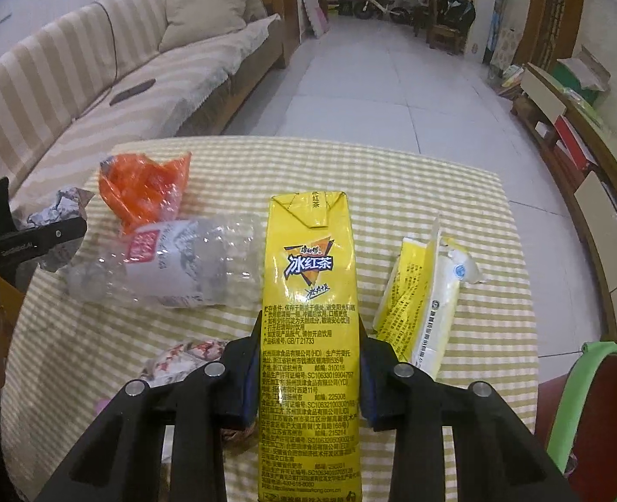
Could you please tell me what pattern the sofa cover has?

Beige and white stripes

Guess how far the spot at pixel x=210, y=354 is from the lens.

135 millimeters.

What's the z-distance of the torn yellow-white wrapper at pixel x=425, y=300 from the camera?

145 millimeters.

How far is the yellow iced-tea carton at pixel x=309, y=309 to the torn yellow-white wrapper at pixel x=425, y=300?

84 millimeters.

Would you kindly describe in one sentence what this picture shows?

A black gripper holds a yellow drink carton above a cloth-covered table scattered with a bottle and crumpled wrappers, with a sofa and a tiled floor behind.

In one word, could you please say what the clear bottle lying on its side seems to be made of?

Plastic

